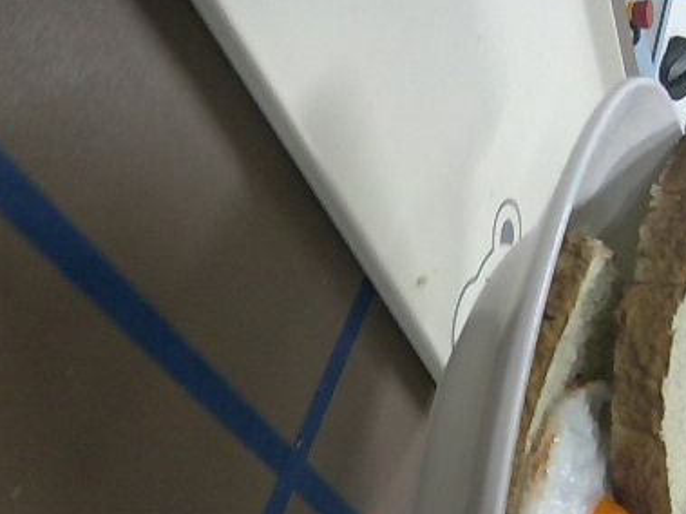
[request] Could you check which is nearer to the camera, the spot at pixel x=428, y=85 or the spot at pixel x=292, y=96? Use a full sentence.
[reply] Of the spot at pixel x=292, y=96 and the spot at pixel x=428, y=85, the one nearer the lens is the spot at pixel x=292, y=96.
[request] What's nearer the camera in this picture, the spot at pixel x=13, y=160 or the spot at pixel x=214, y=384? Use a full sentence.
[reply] Between the spot at pixel x=13, y=160 and the spot at pixel x=214, y=384, the one closer to the camera is the spot at pixel x=13, y=160.
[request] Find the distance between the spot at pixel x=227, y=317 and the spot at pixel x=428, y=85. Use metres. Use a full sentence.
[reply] The vector from the spot at pixel x=227, y=317 to the spot at pixel x=428, y=85 has a length of 0.139 m.
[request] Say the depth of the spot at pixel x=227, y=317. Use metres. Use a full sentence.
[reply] The scene depth at the spot at pixel x=227, y=317 is 0.239 m.
